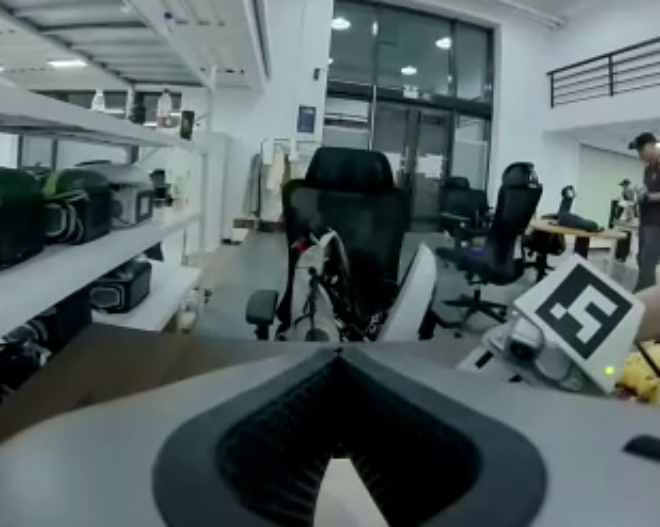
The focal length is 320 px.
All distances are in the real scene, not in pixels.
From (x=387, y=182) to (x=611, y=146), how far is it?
7352 mm

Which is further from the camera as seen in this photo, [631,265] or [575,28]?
[575,28]

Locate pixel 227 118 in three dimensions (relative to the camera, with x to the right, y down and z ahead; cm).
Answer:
(-175.2, -239.2, 488.5)

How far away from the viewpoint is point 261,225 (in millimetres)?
5452

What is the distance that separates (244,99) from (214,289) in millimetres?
3543

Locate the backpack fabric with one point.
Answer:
(349, 513)

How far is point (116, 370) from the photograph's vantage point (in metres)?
0.391

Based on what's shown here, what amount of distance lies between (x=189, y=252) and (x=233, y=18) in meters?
2.070

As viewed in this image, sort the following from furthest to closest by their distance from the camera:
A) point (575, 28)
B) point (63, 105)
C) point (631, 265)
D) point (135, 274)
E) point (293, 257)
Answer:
point (575, 28) > point (631, 265) > point (135, 274) > point (293, 257) > point (63, 105)

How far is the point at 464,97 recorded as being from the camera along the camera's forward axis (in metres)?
5.525

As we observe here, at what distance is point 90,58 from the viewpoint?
1245 mm

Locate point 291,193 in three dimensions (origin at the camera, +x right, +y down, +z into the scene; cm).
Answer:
(-15.0, -27.0, 121.6)

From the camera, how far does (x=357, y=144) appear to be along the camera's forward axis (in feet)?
18.082

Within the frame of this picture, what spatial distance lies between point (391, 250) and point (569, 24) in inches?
287.75

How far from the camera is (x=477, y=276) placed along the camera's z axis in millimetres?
2286

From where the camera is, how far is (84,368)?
37.5 cm

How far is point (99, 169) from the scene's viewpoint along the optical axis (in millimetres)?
1113
